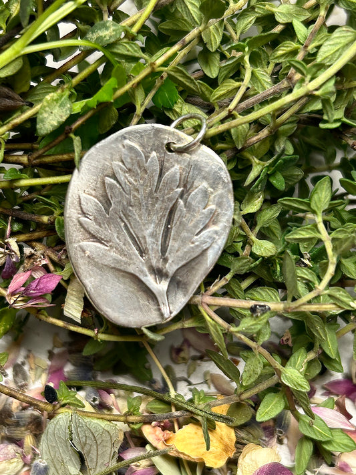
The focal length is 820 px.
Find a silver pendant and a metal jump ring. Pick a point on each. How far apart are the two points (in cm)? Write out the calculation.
Silver pendant: at (147, 220), depth ≈ 12.7 cm
Metal jump ring: at (194, 140), depth ≈ 12.4 cm
Gap across the image ≈ 1.4 cm
Depth gap = 12.7 - 12.4 = 0.3 cm
Straight-line distance = sqrt(gap across the image^2 + depth gap^2) = sqrt(1.4^2 + 0.3^2) = 1.4 cm
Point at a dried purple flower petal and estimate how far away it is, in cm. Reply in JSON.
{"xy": [333, 418], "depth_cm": 13.9}
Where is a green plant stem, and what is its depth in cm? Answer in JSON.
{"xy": [155, 396], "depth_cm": 13.9}
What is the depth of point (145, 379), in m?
0.147
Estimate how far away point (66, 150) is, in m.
0.130
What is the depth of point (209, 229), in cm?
12.8
